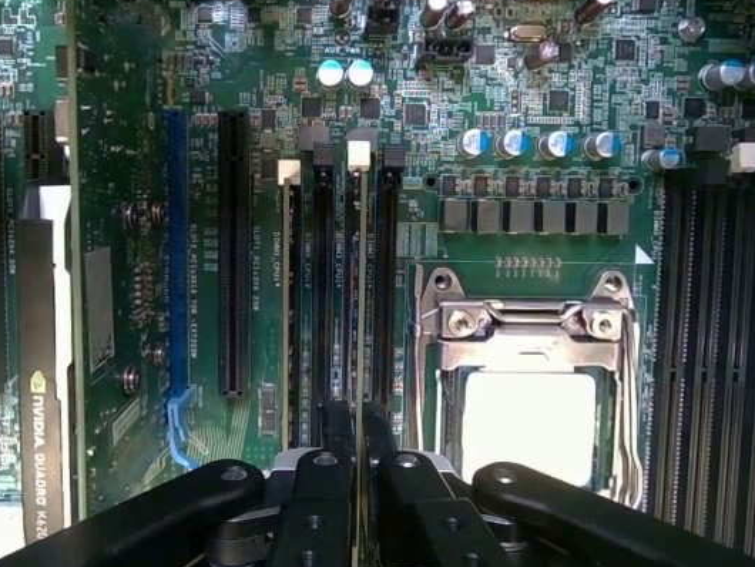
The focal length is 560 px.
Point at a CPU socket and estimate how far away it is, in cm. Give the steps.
Position in the image: (526, 396)
Edges: (414, 382), (638, 389)
Apparent size = √((638 - 414)² + (389 - 382)²) = 224 px
Real size ≈ 7.4 cm
Distance from the camera = focal length · real size / apparent size = 560 · 7.4 / 224 = 18.5 cm
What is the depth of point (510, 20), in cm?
17.8
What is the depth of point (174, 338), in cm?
18.2
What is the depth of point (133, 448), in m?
0.144
